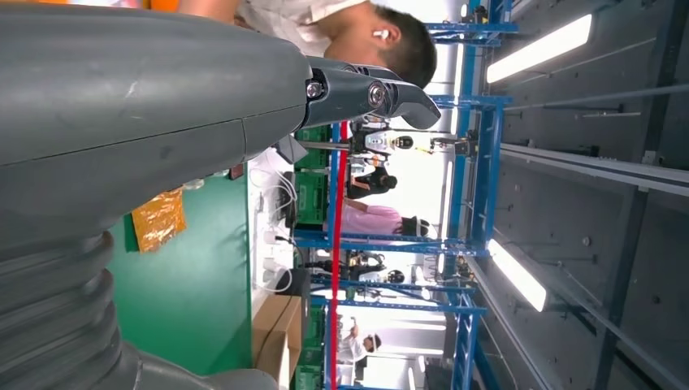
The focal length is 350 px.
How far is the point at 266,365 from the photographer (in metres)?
0.93
